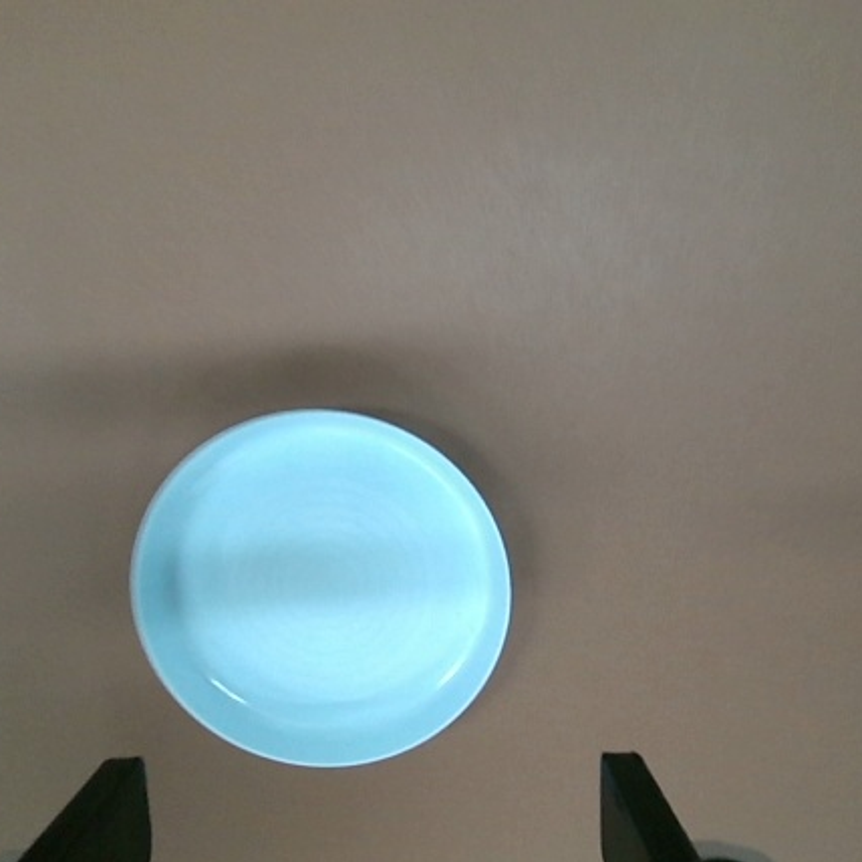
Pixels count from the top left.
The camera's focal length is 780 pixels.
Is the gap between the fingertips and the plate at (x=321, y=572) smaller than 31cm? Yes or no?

Yes.

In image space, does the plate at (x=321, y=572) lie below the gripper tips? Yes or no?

No.

